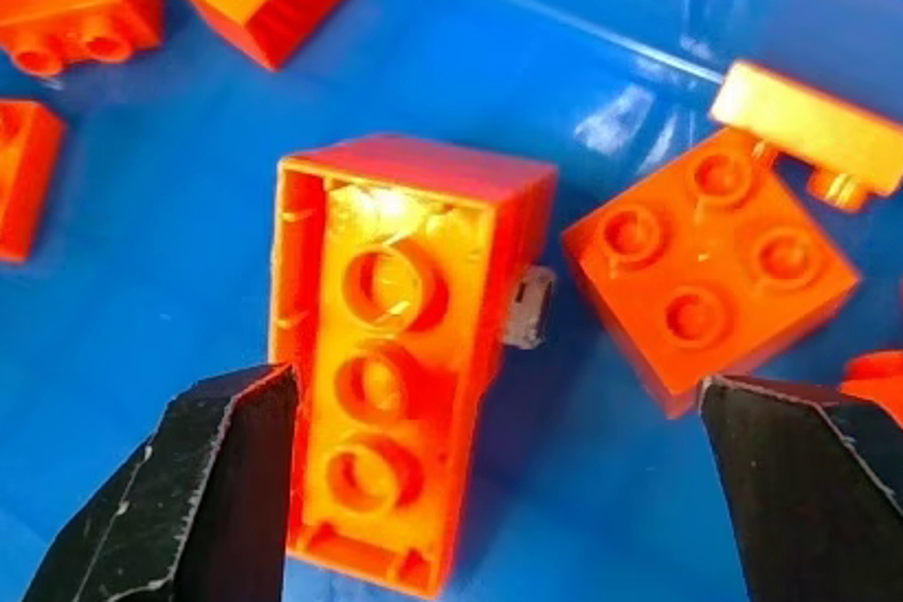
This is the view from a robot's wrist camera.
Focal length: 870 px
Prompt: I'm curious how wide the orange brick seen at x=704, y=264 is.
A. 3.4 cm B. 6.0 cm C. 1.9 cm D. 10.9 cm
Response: A. 3.4 cm

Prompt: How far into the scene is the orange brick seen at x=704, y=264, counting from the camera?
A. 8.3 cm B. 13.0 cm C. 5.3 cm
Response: B. 13.0 cm

